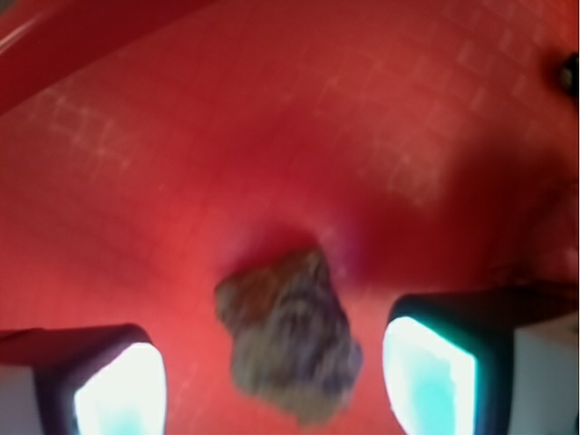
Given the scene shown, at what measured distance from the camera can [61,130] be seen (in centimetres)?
7.6

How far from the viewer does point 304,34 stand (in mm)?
67

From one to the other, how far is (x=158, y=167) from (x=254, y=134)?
2.6 cm

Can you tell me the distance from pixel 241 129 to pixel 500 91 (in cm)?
6.3

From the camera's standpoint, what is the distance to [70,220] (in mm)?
81

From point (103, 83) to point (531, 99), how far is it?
0.347 ft

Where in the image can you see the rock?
(289, 335)

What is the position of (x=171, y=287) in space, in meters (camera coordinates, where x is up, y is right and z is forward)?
(-0.018, -0.029, 0.083)

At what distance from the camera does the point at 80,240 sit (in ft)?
0.269

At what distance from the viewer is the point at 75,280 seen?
0.277ft

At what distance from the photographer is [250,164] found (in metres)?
0.074

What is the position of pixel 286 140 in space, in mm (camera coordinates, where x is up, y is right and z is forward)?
(20, 3, 73)

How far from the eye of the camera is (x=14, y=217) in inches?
3.24

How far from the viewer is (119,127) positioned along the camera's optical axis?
0.075 metres

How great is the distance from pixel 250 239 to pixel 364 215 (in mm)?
30
